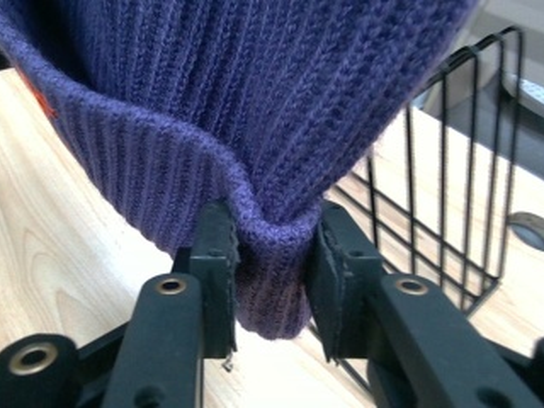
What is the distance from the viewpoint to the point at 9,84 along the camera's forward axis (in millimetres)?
431

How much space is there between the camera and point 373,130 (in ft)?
0.242

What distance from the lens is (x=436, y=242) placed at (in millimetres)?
348

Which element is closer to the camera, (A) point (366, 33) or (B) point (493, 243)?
(A) point (366, 33)

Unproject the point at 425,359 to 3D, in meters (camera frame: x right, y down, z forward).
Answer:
(0.021, 0.021, 0.052)

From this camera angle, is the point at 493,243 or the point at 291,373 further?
the point at 493,243

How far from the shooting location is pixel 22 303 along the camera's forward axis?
0.255 metres

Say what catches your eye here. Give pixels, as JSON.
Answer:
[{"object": "black wire rack", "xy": [456, 170]}]

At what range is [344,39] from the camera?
69 millimetres

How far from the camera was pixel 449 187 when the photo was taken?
404 millimetres

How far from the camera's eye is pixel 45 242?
29.1 centimetres

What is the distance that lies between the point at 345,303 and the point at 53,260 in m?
0.284

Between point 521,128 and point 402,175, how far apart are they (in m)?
1.492

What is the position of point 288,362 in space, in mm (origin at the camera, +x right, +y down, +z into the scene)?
(11, 110, 257)

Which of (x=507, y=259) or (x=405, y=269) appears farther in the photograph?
(x=507, y=259)

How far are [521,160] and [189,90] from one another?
1.643m

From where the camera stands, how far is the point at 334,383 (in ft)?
0.829

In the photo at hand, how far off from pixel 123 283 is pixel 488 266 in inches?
12.23
